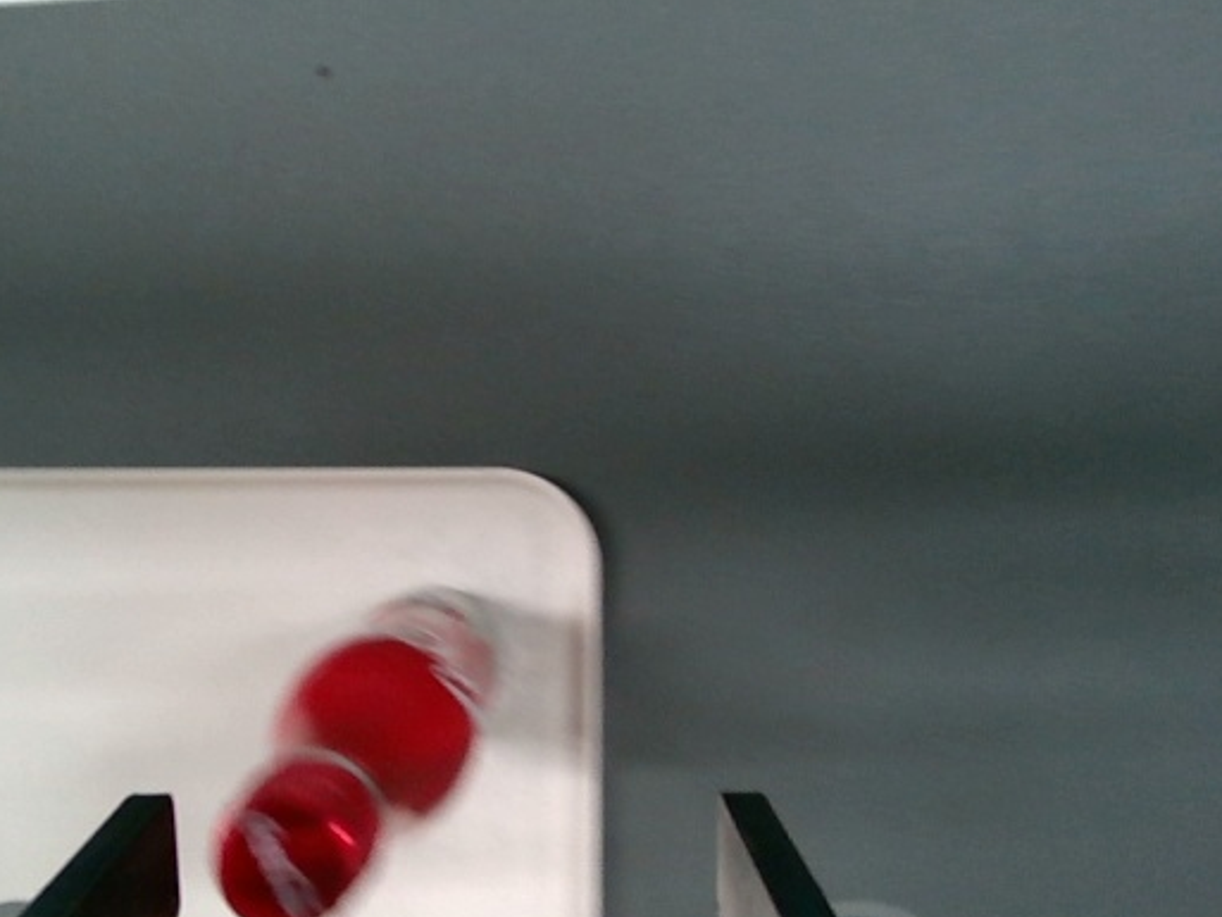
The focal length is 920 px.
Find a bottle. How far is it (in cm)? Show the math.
Position in the image: (375, 732)
Edges: (291, 691), (416, 816)
Apparent span = √((416 − 291)² + (816 − 691)²) = 177 px
True span ≈ 4.6 cm
Depth = focal length × true span / apparent span = 920 × 4.6 / 177 = 23.9 cm
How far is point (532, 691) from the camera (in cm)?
34.0
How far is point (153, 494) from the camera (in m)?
0.345
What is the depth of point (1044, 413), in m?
0.333
